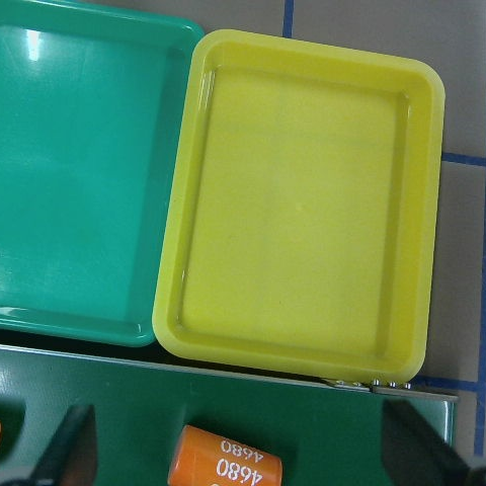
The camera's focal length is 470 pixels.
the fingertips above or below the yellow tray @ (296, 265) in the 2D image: below
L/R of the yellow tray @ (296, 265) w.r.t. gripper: right
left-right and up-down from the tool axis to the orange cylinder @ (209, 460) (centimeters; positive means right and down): [-1, 13]
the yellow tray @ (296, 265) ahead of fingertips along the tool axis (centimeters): 32
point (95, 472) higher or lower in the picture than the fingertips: lower
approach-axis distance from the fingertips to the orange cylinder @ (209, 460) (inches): 8
